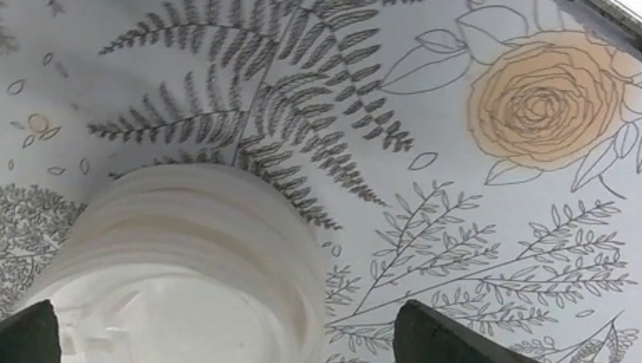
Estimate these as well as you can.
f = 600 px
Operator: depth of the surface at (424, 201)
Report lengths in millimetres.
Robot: 201 millimetres
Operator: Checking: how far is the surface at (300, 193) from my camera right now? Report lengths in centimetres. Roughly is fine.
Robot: 20 centimetres
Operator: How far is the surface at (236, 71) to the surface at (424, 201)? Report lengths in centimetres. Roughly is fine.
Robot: 7 centimetres
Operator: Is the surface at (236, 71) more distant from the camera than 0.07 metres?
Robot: Yep
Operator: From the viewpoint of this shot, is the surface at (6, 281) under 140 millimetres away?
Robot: Nope
